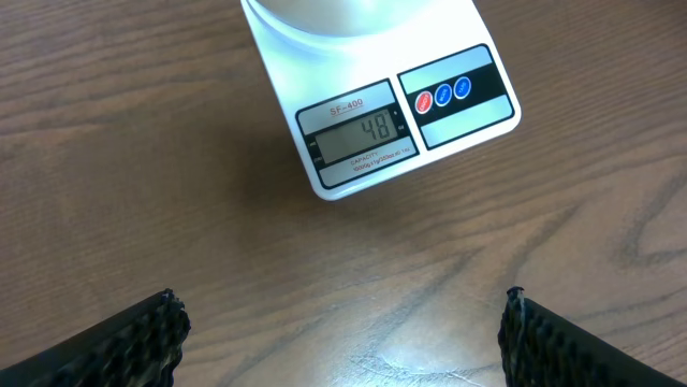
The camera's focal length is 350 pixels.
<question>Give the 3D coordinates of the display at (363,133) relative to the camera origin, in m, with the axis convention x right, y up, z backward.</question>
<answer>(0.012, 0.039, -0.227)</answer>
